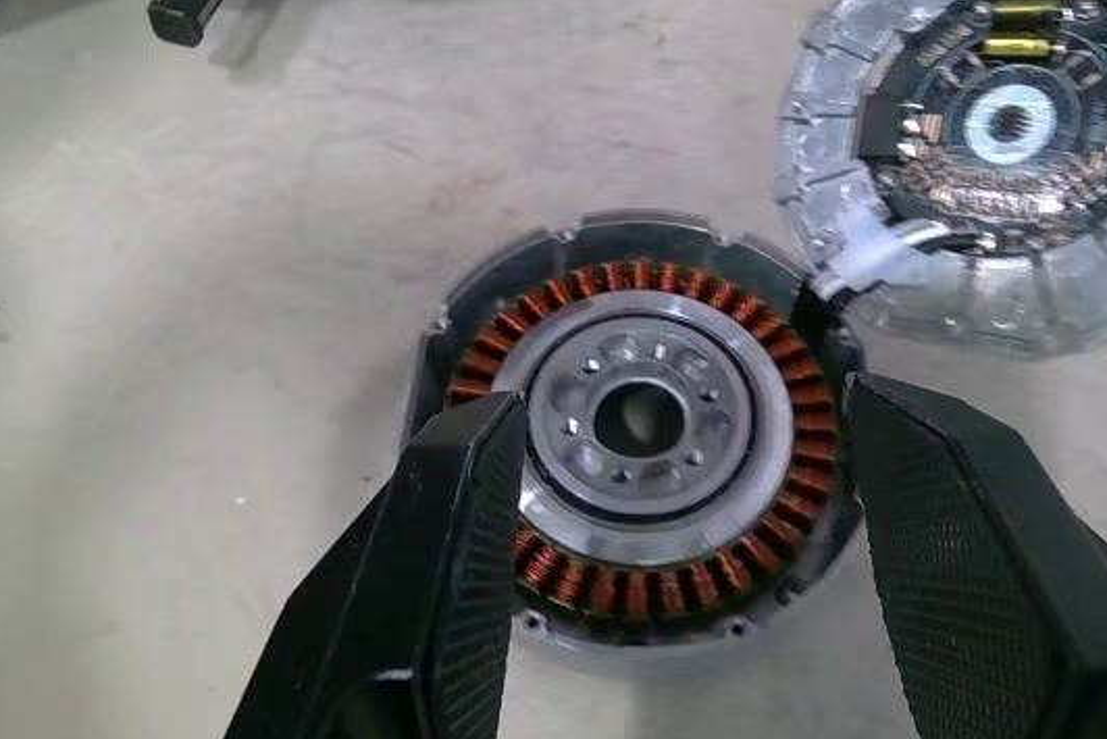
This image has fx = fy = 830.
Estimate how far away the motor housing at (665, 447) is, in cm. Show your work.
Actual span ≈ 9.2 cm
Edge pixels: (541, 234), (767, 623)
Apparent span = √((767 − 541)² + (623 − 234)²) = 450 px
Depth = focal length × actual span ÷ apparent span = 830 × 9.2 ÷ 450 = 17.0 cm
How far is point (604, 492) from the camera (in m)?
0.153
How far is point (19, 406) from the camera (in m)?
0.198
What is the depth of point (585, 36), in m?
0.260
